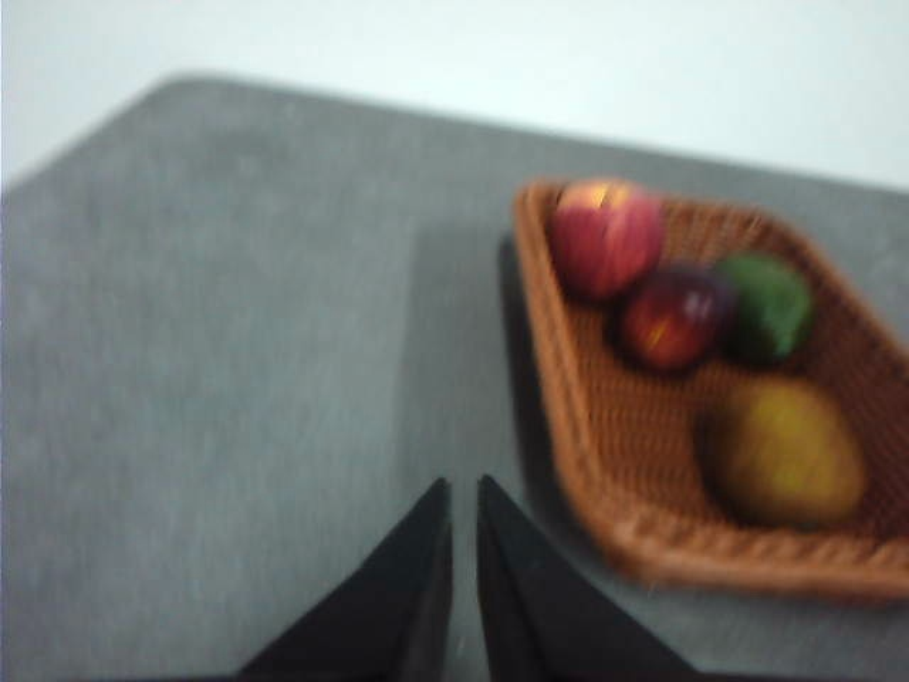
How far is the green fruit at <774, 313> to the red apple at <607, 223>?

0.102 m

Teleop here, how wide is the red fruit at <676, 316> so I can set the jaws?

Looks like 0.060 m.

